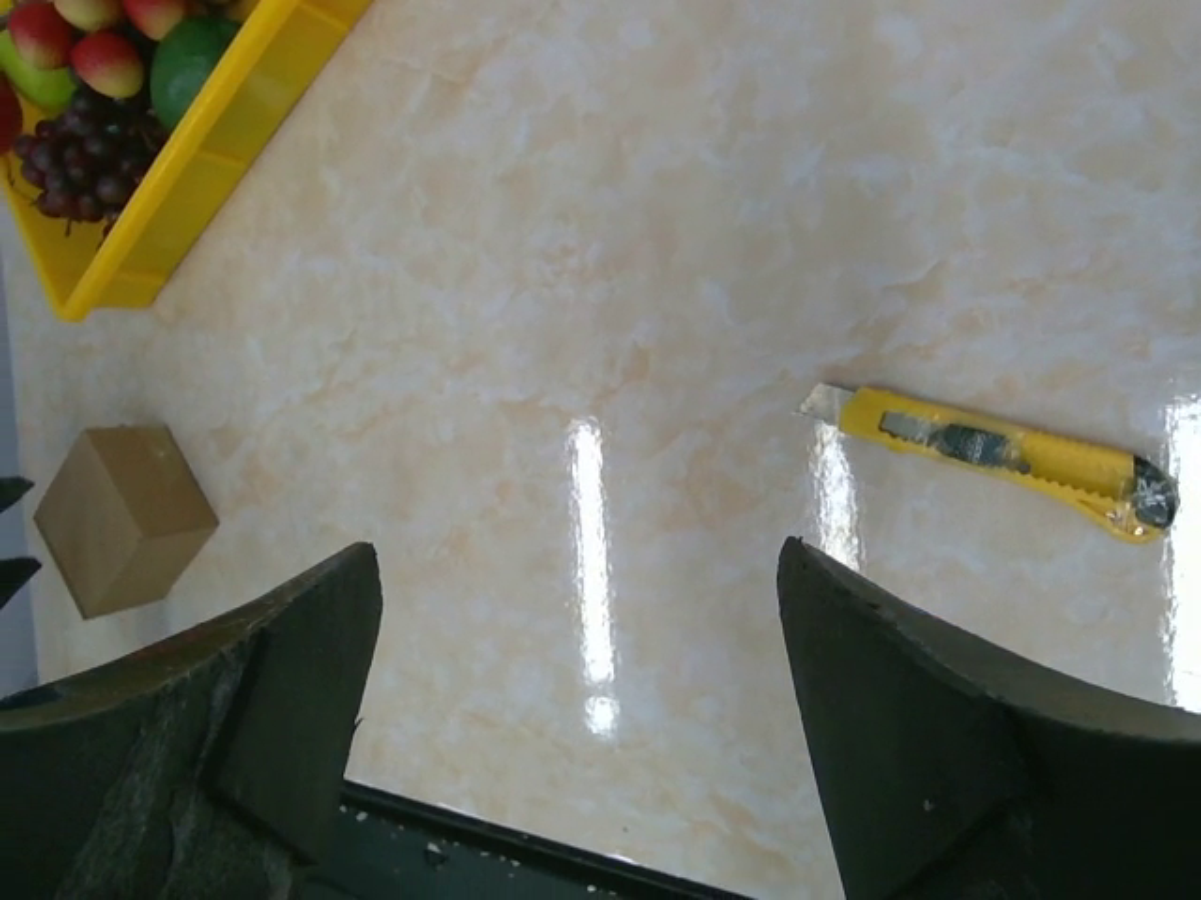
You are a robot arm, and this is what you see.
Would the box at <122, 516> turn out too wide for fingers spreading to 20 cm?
No
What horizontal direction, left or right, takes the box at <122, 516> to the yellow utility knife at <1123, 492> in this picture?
Right
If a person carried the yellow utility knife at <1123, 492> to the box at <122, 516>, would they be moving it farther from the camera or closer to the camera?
Farther
